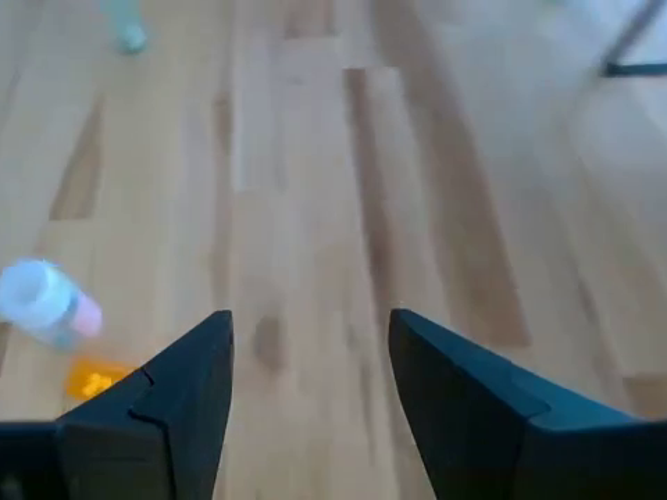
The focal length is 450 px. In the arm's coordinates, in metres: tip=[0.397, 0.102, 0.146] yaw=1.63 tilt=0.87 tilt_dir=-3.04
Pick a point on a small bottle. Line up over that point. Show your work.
Small bottle: at (39, 300)
Where the gripper would land: (311, 423)
Gap right in the image: about -0.128 m
Gap up in the image: about 0.047 m
Image right, in the arm's axes = (cos(yaw), sin(yaw)) = (cos(1.63), sin(1.63)) = (-0.059, 0.998)
Image up, in the arm's axes = (-sin(yaw), cos(yaw)) = (-0.998, -0.059)
Move = gap right * image right + gap up * image up = -0.128 * (-0.059, 0.998) + 0.047 * (-0.998, -0.059) = (-0.039, -0.131) m
New position = tip + move = (0.397, 0.102) + (-0.039, -0.131) = (0.358, -0.029) m
Distance to move = sqrt((-0.039)^2 + (-0.131)^2) = 0.137 m
Lined up before moving (within 0.02 m)? 0.137 >= 0.02, so no
